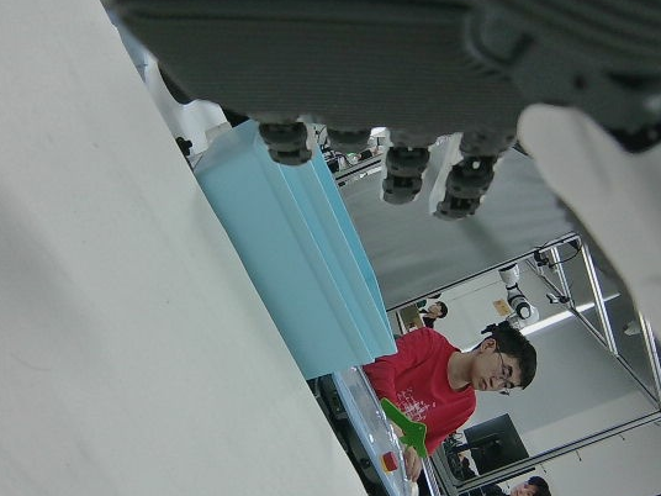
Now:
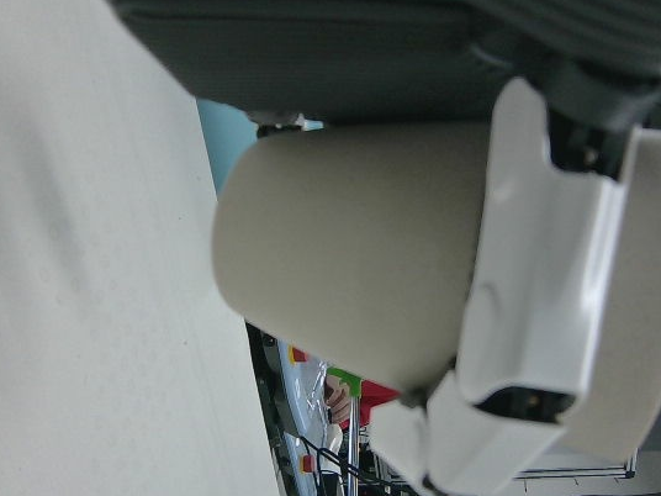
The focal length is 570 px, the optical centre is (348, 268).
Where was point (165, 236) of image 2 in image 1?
[307, 452]
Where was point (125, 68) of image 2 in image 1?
[255, 360]
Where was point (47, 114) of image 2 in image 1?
[251, 439]
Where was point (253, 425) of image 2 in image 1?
out of view
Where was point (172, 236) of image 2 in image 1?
[308, 448]
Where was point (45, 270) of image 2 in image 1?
out of view
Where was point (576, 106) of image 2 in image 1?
on the gripper
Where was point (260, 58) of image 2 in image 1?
on the gripper
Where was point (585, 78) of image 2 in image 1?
on the gripper
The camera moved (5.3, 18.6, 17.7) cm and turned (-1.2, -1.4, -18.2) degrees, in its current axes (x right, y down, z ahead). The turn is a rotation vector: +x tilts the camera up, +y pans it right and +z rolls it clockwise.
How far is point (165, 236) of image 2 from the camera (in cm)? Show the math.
Same point in image 1: (307, 452)
Lens distortion: small
Corrected for the turn = (307, 452) rotated by (1.2, 1.4, 18.2) degrees = (268, 419)
Parallax in y = 419 - 236 = 183 px
Pixels from centre = 419 - 268 = 151 px
Depth = (focal length * move down - pixels from centre * move ahead) / parallax = (570 * 18.6 - 151 * 17.7) / 183 = (10602 - 2672.7) / 183 = 7929.3 / 183 = 43.3 cm
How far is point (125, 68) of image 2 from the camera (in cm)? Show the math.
Same point in image 1: (255, 360)
Lens distortion: small
Corrected for the turn = (255, 360) rotated by (1.2, 1.4, 18.2) degrees = (247, 316)
Parallax in y = 316 - 68 = 248 px
Pixels from centre = 316 - 268 = 48 px
Depth = (focal length * move down - pixels from centre * move ahead) / parallax = (570 * 18.6 - 48 * 17.7) / 248 = (10602 - 849.6) / 248 = 9752.4 / 248 = 39.3 cm
